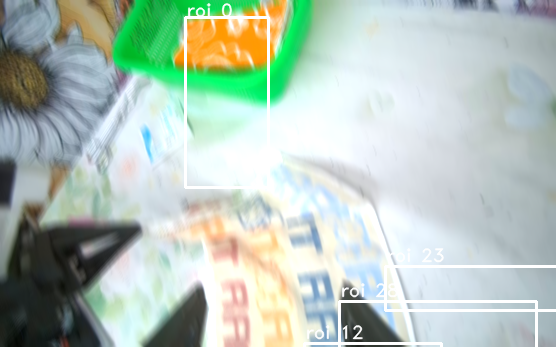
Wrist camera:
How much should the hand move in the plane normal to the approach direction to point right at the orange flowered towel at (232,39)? left 7.6 centimetres, up 15.3 centimetres
